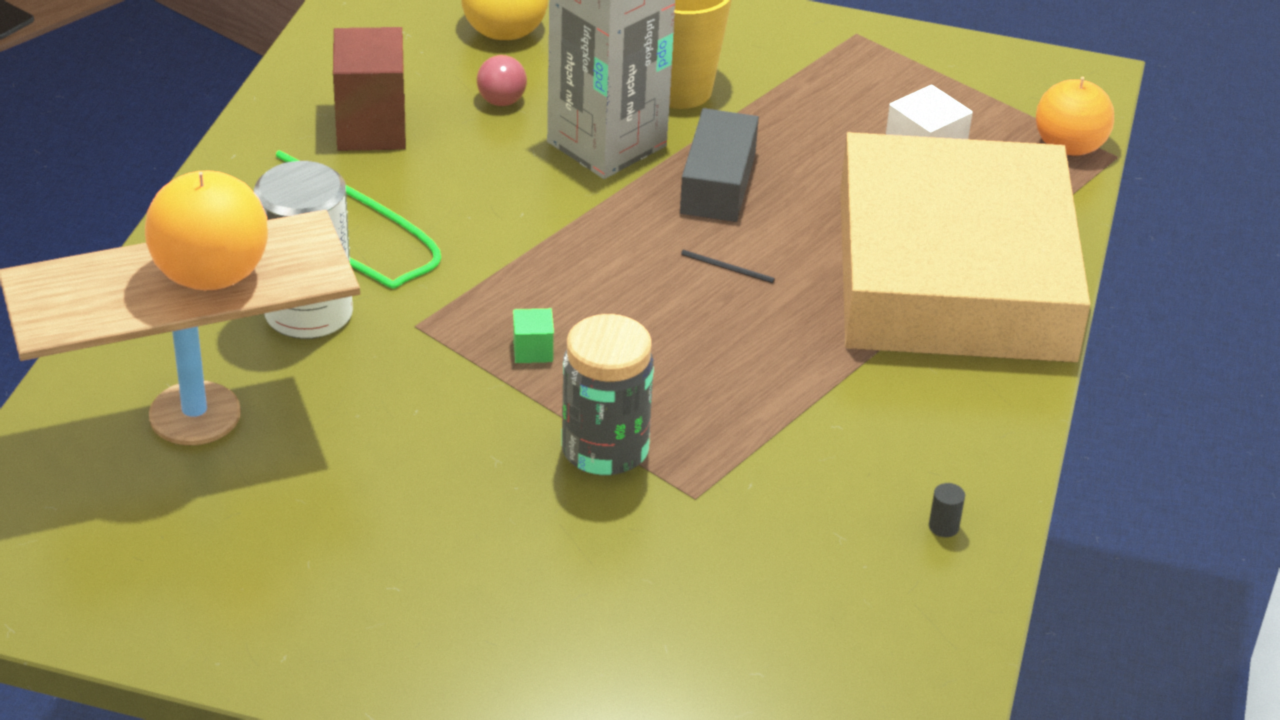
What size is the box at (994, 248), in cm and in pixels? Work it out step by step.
Actual span ≈ 18.1 cm
Endpoints: (842, 240), (1081, 254)
Span in the image = √((1081 − 842)² + (254 − 240)²) = 239 px
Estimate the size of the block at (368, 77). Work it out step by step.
Actual span ≈ 10.0 cm
Endpoints: (367, 27), (370, 149)
Span in the image = √((370 − 367)² + (149 − 27)²) = 122 px
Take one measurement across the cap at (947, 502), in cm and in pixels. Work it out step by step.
Actual span ≈ 3.7 cm
Endpoints: (941, 536), (951, 483)
Span in the image = √((951 − 941)² + (536 − 483)²) = 54 px
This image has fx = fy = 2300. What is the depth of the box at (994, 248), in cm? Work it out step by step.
Depth = focal length × actual span / span in the image = 2300 × 18.1 / 239 = 174.2 cm
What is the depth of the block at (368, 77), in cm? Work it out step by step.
Depth = focal length × actual span / span in the image = 2300 × 10.0 / 122 = 188.5 cm
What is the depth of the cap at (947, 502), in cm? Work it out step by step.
Depth = focal length × actual span / span in the image = 2300 × 3.7 / 54 = 157.6 cm
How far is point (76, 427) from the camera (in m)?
1.64
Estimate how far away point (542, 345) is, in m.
1.70
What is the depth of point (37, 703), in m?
2.38
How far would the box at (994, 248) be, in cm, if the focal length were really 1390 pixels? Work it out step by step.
Depth = focal length × actual span / span in the image = 1390 × 18.1 / 239 = 105.3 cm
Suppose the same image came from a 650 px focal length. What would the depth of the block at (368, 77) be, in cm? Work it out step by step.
Depth = focal length × actual span / span in the image = 650 × 10.0 / 122 = 53.3 cm
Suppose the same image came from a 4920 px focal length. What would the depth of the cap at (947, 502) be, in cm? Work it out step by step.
Depth = focal length × actual span / span in the image = 4920 × 3.7 / 54 = 337.1 cm
